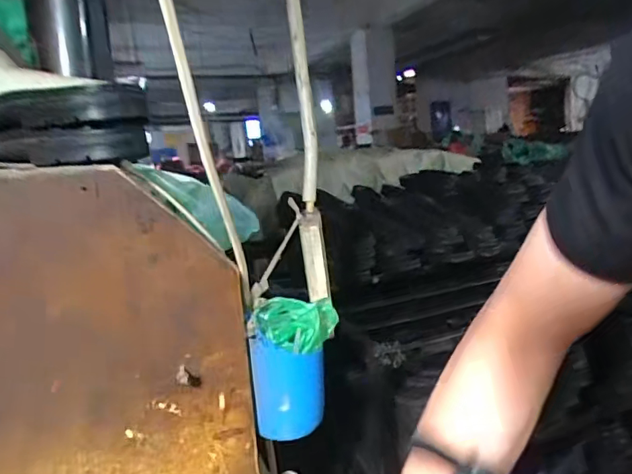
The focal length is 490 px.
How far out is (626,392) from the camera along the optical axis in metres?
1.025

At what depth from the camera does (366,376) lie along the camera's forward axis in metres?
0.857

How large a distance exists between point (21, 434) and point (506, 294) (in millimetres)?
430

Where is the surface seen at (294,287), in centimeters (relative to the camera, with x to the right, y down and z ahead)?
(-5.2, 12.6, 123.5)

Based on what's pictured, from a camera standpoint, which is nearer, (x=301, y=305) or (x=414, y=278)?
(x=301, y=305)

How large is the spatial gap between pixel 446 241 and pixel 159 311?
1.023m

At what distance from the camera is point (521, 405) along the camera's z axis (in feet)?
1.254

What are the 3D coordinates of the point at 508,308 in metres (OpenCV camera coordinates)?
(0.156, 0.058, 0.388)

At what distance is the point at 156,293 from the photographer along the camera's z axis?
0.456 meters

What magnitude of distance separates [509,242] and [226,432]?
1095mm

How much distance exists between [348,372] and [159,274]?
490 millimetres

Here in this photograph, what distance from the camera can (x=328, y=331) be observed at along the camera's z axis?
55.7 centimetres

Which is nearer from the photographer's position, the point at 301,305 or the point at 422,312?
the point at 301,305

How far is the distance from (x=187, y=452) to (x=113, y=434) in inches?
2.88

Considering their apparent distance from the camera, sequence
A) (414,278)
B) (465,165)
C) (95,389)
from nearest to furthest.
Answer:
(95,389), (414,278), (465,165)

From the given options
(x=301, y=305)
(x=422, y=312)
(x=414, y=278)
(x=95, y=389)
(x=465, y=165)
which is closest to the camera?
(x=95, y=389)

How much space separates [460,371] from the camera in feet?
1.313

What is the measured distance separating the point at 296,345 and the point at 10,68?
1.255ft

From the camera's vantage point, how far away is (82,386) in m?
0.449

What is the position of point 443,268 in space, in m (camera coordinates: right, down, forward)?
(0.342, 0.085, 1.287)

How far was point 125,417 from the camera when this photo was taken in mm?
467

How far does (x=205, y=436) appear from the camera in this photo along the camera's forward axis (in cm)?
49.9

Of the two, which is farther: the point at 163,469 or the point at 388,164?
the point at 388,164
